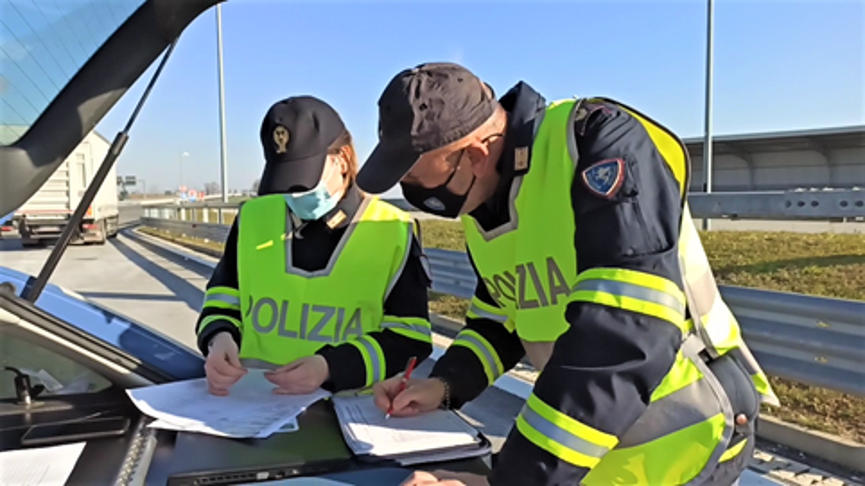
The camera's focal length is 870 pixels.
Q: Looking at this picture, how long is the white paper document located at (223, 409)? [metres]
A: A ruler laid along the white paper document located at (223, 409) would read about 0.33 m.
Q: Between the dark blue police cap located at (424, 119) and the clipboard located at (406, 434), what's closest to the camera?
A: Looking at the dark blue police cap located at (424, 119) and the clipboard located at (406, 434), the camera sits closer to the dark blue police cap.
